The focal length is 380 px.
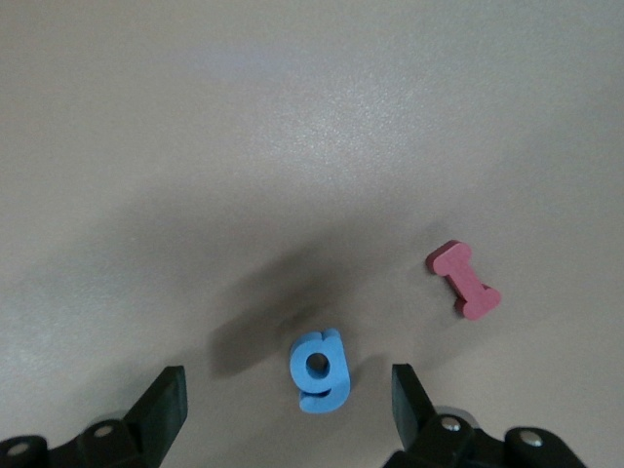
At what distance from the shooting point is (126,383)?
0.540 feet

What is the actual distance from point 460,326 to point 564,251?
56mm

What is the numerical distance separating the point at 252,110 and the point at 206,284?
7.5 cm

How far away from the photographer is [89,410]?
6.51 inches

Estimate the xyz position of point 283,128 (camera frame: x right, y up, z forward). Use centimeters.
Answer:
(-1.3, 4.4, 15.6)

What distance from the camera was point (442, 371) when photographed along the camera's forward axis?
0.169m

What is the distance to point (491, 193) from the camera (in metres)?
0.161

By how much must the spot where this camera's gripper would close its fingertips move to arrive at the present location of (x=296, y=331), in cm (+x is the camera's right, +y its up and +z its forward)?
(0.3, 1.8, 0.1)

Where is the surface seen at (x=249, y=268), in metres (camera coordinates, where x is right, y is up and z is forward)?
(-0.028, -0.014, 0.161)

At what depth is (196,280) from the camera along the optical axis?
16.1cm

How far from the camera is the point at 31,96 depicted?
15.0 centimetres

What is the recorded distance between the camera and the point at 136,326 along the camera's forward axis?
16.2 centimetres

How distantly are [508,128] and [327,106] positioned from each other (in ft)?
0.253

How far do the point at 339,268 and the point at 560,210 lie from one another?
0.099 meters

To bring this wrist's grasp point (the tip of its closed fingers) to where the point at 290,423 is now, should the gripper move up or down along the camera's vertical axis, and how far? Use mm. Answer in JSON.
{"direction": "down", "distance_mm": 25}

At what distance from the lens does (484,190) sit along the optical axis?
0.528 feet

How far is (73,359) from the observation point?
0.163 m

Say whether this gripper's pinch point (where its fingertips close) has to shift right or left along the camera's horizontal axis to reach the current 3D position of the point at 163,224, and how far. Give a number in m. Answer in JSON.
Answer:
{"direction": "left", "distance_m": 0.053}

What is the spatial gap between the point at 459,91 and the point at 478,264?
7.4 cm

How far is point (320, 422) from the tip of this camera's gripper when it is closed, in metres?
0.029

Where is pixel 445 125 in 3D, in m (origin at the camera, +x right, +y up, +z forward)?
(0.055, 0.046, 0.157)

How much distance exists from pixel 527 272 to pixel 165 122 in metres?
0.168
